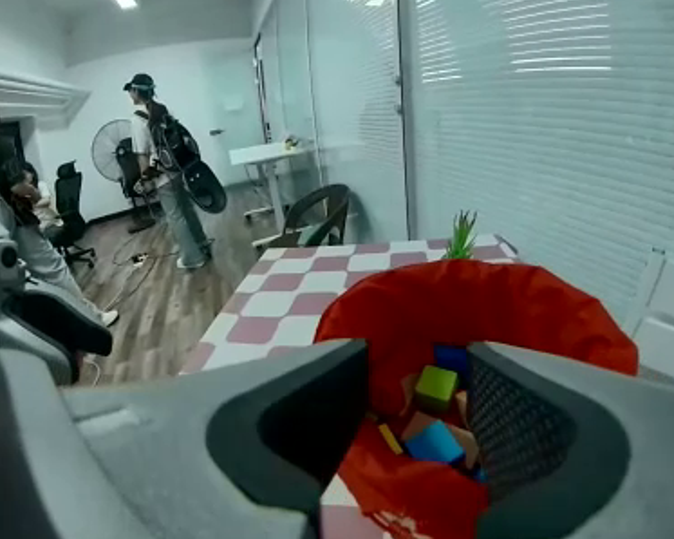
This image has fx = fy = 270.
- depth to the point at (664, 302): 267 millimetres
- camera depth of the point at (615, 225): 357 millimetres
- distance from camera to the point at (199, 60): 3346 millimetres
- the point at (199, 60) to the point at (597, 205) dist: 4956 millimetres
